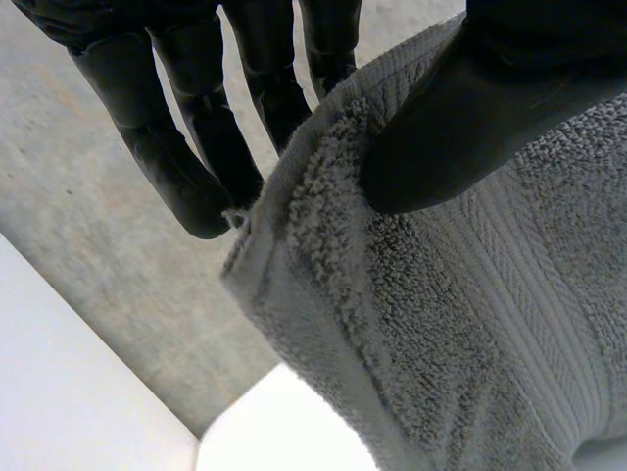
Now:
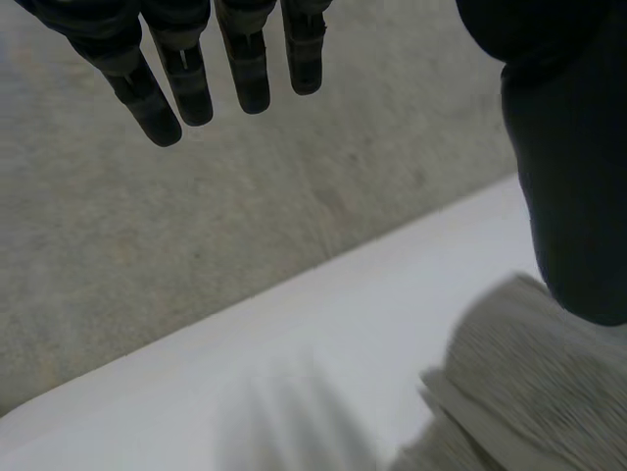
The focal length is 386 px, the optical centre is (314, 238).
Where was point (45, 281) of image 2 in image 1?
[204, 321]
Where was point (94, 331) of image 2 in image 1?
[250, 350]
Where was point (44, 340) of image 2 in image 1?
[216, 366]
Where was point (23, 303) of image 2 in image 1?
[194, 342]
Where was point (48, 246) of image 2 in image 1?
[199, 293]
